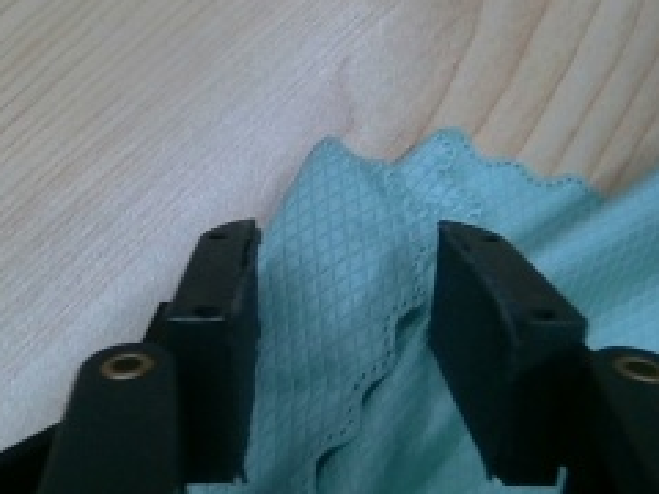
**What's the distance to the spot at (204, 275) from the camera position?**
8.1 cm, roughly.

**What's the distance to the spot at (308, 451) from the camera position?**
9.8 cm, roughly.

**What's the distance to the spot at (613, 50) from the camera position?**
14.8 cm, roughly.

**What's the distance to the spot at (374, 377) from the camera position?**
10.2 cm, roughly.

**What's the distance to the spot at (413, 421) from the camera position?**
11.6 cm, roughly.

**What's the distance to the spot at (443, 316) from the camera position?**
9.5 cm, roughly.

